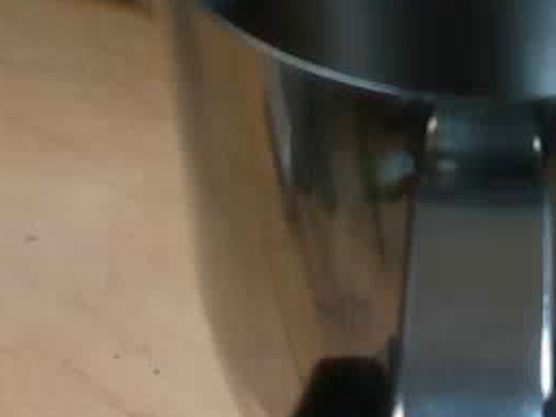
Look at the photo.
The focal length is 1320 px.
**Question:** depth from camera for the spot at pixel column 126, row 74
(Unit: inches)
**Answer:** 15.4 inches

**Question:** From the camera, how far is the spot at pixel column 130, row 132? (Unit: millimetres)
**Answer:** 379 millimetres

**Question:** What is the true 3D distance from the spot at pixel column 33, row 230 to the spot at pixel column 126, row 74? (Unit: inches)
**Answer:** 2.1 inches

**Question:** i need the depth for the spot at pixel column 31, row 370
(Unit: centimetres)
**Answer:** 35.0 centimetres

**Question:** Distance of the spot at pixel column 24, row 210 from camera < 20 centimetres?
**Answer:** No

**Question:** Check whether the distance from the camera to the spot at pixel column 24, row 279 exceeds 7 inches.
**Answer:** Yes

